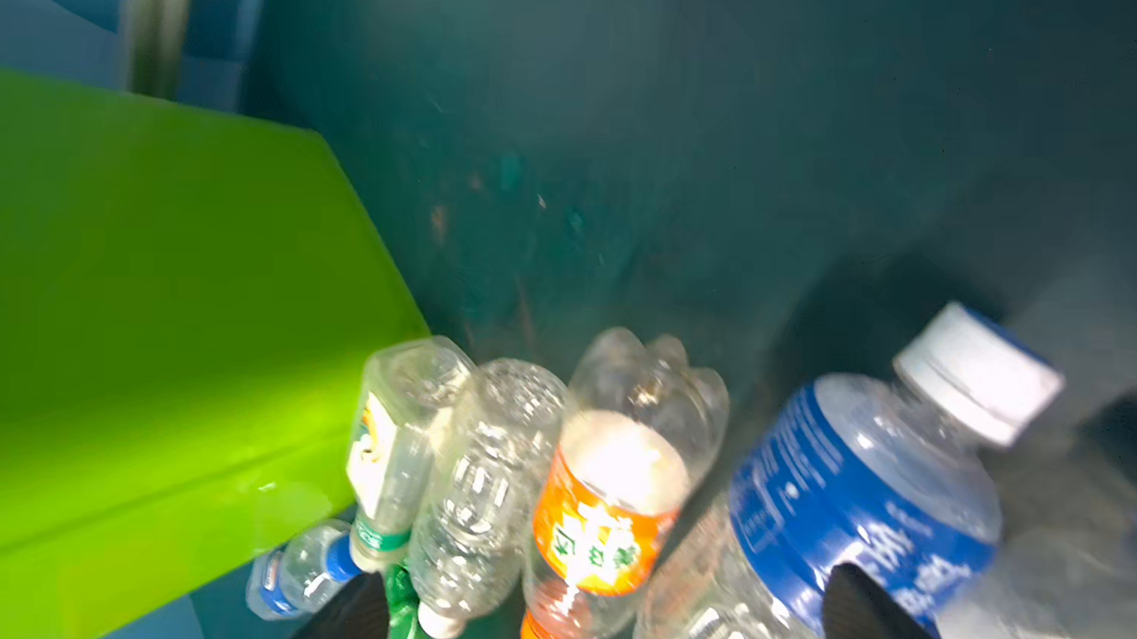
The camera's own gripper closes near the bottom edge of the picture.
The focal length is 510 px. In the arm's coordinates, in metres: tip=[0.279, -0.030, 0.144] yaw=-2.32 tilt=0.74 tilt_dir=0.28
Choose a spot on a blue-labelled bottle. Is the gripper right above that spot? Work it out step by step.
Blue-labelled bottle: at (855, 508)
Where the gripper would land: (746, 447)
Gap right in the picture ≈ 0.034 m
Gap up in the picture ≈ -0.003 m
Picture right, in the arm's axes = (cos(yaw), sin(yaw)) = (cos(-2.32), sin(-2.32)) = (-0.681, -0.732)
Picture up, in the arm's axes = (-sin(yaw), cos(yaw)) = (0.732, -0.681)
Move = gap right × picture right + gap up × picture up = 0.034 × (-0.681, -0.732) + (-0.003) × (0.732, -0.681) = (-0.025, -0.023) m
Target = tip + move = (0.279, -0.030) + (-0.025, -0.023) = (0.254, -0.053) m
Distance to move = √((-0.025)² + (-0.023)²) = 0.034 m
Lined up (within 0.02 m)? 0.034 ≥ 0.02, so no
